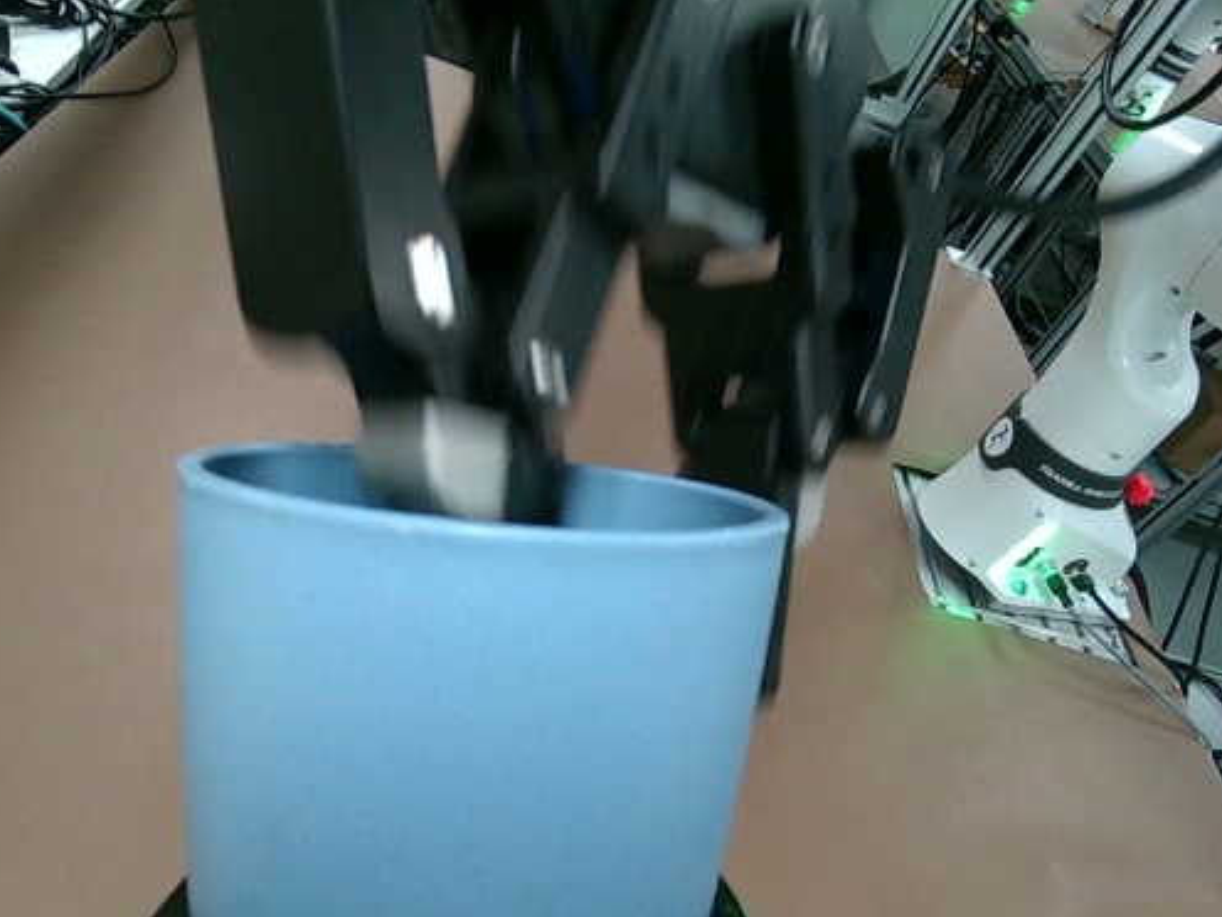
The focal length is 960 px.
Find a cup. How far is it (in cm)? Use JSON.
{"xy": [466, 735], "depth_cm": 9.5}
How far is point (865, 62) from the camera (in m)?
0.195
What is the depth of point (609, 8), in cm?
14.4
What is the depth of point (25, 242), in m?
0.813
